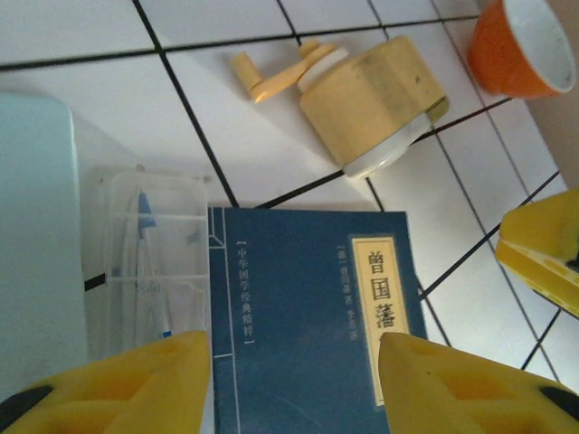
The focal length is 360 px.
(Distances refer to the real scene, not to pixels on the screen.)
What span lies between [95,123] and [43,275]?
0.246ft

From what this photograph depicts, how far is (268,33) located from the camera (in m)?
0.234

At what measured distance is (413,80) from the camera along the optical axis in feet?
0.721

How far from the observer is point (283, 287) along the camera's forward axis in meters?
0.181

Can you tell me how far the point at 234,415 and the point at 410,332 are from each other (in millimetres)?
112

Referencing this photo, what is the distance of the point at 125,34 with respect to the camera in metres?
0.183

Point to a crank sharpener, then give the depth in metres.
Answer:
(371, 99), 0.199 metres

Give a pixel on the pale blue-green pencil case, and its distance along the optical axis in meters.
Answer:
(36,243), 0.128 meters

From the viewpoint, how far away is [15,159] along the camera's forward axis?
0.439 feet

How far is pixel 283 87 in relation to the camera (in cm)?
21.2

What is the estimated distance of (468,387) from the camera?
0.073 m

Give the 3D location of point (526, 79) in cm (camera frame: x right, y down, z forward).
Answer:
(21.7, -12.7, 32.1)

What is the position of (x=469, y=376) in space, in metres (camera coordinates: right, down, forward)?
(0.037, 0.032, 0.072)

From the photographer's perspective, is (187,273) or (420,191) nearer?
(187,273)

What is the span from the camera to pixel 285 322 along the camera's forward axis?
0.176m

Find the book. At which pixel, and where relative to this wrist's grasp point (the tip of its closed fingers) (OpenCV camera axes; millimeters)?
(308, 316), offset (9, 16, 90)

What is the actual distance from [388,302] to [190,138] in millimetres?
144

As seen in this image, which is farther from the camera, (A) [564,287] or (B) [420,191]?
(B) [420,191]

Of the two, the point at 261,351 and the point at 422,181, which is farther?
the point at 422,181

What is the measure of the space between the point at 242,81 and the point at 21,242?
0.446ft
